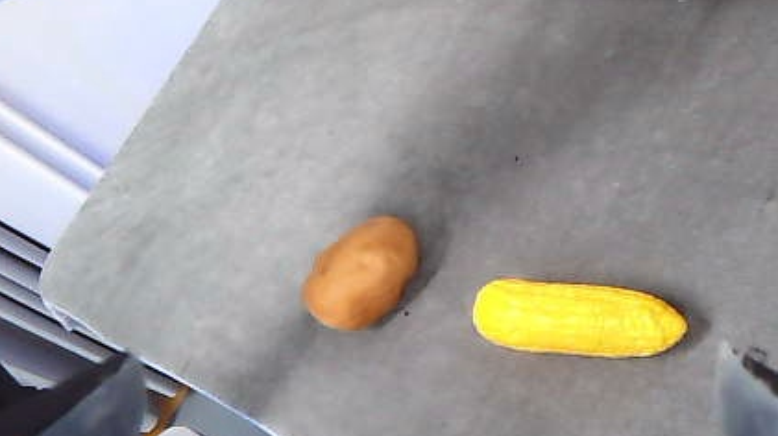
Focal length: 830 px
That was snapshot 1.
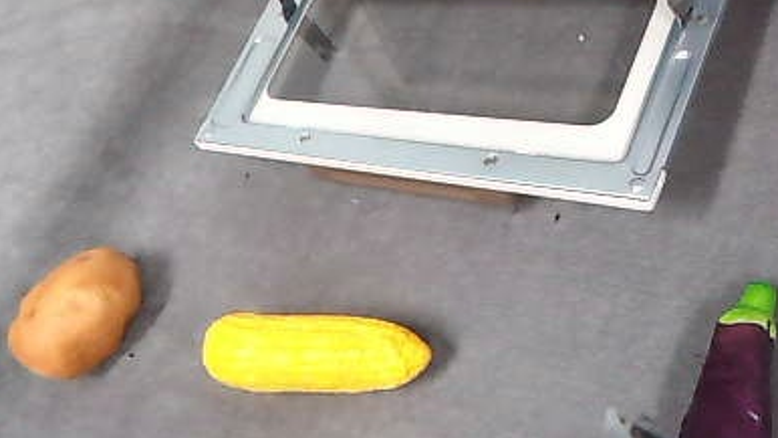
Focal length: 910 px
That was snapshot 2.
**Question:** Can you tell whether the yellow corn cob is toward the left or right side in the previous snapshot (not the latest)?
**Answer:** right

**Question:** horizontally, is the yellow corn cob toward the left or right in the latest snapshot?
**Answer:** left

